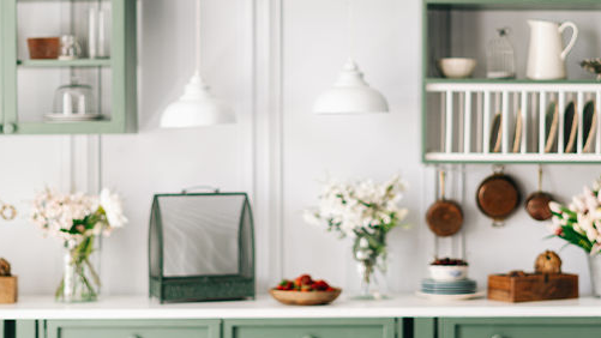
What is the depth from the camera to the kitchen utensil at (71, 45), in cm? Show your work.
Edge pixels: (69, 34), (69, 60)
Real span parallel to the image plane ≈ 11.4 cm
Apparent span = 60 − 34 = 26 px
Focal length ≈ 940 px
Distance = focal length × real span / apparent span = 940 × 11.4 / 26 = 412.2 cm
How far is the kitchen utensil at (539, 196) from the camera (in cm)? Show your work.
Edge pixels: (541, 165), (535, 220)
Real span parallel to the image plane ≈ 25.7 cm
Apparent span = √((541 − 535)² + (220 − 165)²) = 55 px
Distance = focal length × real span / apparent span = 940 × 25.7 / 55 = 439.2 cm
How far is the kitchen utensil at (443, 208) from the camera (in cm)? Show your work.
Edge pixels: (439, 171), (463, 223)
Real span parallel to the image plane ≈ 26.5 cm
Apparent span = √((463 − 439)² + (223 − 171)²) = 57 px
Distance = focal length × real span / apparent span = 940 × 26.5 / 57 = 437.0 cm
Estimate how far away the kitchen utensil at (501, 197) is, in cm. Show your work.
Edge pixels: (481, 212), (515, 178)
Real span parallel to the image plane ≈ 22.4 cm
Apparent span = √((515 − 481)² + (212 − 178)²) = 48 px
Distance = focal length × real span / apparent span = 940 × 22.4 / 48 = 438.7 cm
